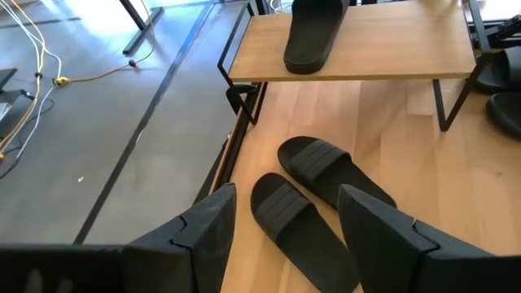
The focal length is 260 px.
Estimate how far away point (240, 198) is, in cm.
52.7
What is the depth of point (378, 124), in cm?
54.0
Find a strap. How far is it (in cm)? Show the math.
Location: (285, 203)
Opposite edges: (263, 226), (299, 192)
Size in pixels = √((299 − 263)² + (226 − 192)²) = 50 px
Real size ≈ 8.4 cm
Depth = focal length × real size ÷ size in pixels = 260 × 8.4 ÷ 50 = 43.7 cm
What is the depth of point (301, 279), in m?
0.425
